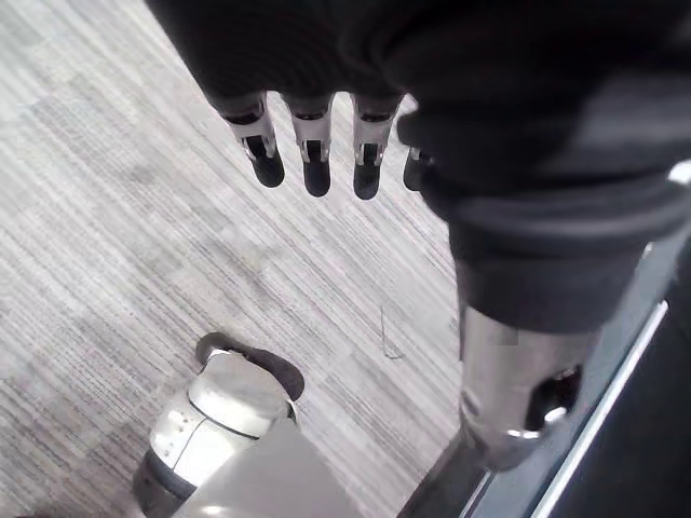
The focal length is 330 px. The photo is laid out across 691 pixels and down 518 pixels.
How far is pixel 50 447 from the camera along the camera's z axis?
0.46 m

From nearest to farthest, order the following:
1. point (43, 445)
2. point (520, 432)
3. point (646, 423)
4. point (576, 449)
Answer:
point (520, 432)
point (43, 445)
point (576, 449)
point (646, 423)

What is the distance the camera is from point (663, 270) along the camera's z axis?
0.66 m

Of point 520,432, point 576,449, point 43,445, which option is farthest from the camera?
point 576,449

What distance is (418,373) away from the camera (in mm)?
633

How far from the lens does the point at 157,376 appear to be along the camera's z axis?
0.52 m

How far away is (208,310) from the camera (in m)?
0.55

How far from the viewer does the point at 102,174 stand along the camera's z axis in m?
0.54

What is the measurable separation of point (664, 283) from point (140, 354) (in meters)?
0.97

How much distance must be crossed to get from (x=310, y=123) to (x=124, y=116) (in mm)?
598

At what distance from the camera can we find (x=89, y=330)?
501 mm

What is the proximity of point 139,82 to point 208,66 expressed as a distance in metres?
0.65

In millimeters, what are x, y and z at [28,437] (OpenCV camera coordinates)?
(-461, 239, 456)

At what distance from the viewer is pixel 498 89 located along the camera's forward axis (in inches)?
2.04

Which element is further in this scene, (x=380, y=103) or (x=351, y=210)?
(x=351, y=210)

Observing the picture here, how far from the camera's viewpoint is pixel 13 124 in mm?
509

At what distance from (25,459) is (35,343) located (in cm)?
16.0

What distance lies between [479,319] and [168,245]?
58.2 cm

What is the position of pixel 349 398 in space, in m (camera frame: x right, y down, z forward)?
(-0.010, 0.236, 0.593)

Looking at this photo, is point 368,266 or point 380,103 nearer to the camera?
point 380,103

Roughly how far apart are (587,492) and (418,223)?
539 mm

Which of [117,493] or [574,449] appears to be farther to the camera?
[574,449]

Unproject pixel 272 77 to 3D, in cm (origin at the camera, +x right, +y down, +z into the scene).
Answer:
(-2.0, -4.7, 8.0)
